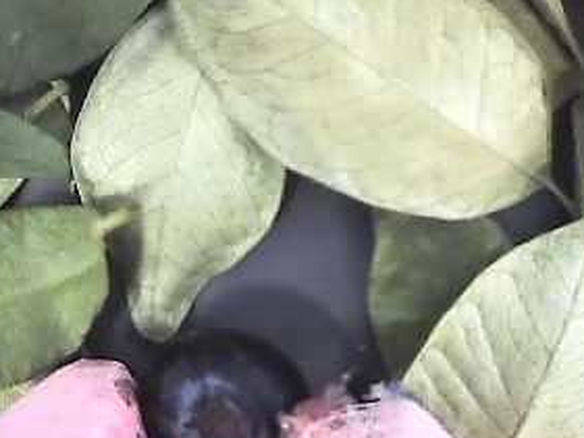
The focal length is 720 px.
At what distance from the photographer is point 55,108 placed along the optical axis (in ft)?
0.347

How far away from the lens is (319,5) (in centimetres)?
9.7

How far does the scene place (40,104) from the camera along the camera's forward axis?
10.6 centimetres

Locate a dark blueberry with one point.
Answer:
(215, 409)

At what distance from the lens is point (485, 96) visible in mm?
100

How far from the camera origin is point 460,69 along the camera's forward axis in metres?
0.100
